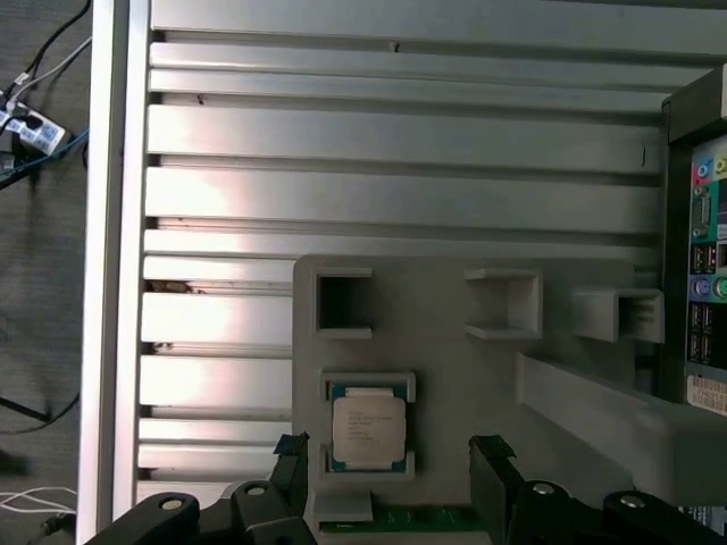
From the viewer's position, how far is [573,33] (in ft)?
0.948

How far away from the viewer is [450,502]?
28.0cm

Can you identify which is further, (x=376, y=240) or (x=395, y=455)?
(x=376, y=240)

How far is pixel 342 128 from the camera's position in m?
0.285

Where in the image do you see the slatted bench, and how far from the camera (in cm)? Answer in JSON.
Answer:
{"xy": [340, 137], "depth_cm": 28.5}

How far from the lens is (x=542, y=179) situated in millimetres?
290

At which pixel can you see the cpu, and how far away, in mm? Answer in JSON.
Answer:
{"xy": [368, 430], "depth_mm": 264}

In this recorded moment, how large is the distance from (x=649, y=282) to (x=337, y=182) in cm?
21.2

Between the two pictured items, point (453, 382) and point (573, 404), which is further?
point (453, 382)

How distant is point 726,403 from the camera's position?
9.56 inches

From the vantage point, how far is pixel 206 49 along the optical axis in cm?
28.2

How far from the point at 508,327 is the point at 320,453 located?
13.4cm

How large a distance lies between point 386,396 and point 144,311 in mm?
160

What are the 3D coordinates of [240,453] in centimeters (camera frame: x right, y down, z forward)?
(-7.8, 11.1, 28.3)

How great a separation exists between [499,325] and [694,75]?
211 millimetres

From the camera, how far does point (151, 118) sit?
0.281 metres

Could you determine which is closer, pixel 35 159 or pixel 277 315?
pixel 277 315

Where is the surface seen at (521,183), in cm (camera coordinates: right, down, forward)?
(10.2, -6.1, 28.8)

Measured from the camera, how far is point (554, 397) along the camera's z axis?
236 mm
